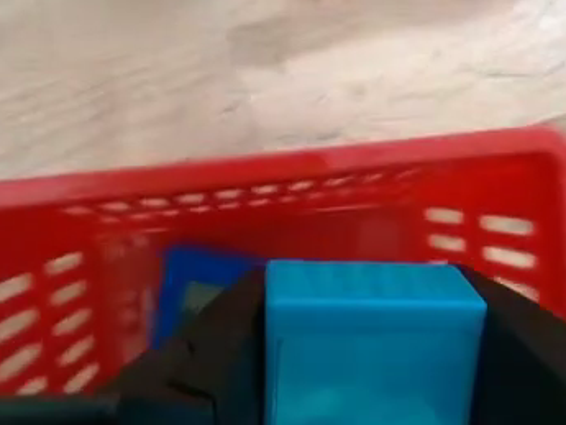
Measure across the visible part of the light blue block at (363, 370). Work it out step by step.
Actual size ≈ 3.2 cm
Edges: (267, 370), (473, 372)
Size in the image = √((473 − 267)² + (372 − 370)²) = 206 px
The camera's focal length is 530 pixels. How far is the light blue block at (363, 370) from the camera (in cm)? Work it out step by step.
Distance from the camera = focal length × actual size / size in the image = 530 × 3.2 / 206 = 8.2 cm
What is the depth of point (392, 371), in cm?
8.0
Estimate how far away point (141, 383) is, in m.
0.062
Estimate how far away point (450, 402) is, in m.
0.081
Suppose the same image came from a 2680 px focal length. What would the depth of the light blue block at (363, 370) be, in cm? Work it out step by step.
Distance from the camera = focal length × actual size / size in the image = 2680 × 3.2 / 206 = 41.6 cm
